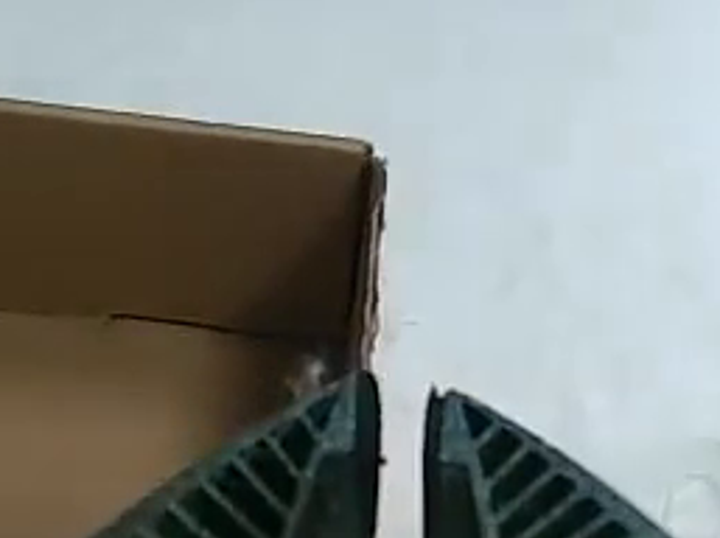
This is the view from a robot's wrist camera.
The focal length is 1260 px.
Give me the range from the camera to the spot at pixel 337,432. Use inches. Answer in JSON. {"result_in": 5}
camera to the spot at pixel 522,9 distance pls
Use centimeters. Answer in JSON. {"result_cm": 37}
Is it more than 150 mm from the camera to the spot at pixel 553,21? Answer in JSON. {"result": true}
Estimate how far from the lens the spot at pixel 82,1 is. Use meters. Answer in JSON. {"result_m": 0.36}
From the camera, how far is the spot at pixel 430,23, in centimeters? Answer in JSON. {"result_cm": 36}
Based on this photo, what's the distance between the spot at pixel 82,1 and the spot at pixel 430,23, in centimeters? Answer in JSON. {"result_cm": 10}
